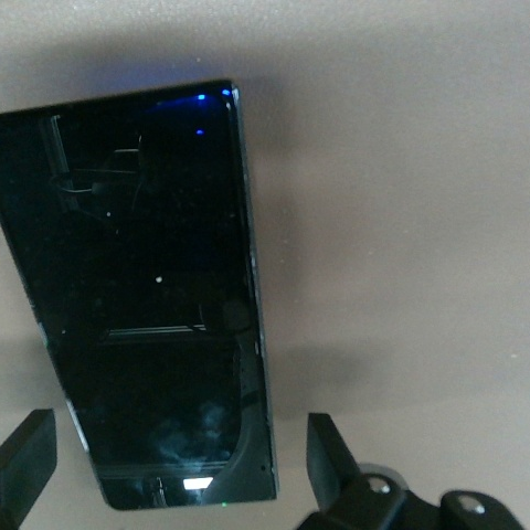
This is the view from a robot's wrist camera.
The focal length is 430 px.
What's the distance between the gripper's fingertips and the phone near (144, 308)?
6.1 cm

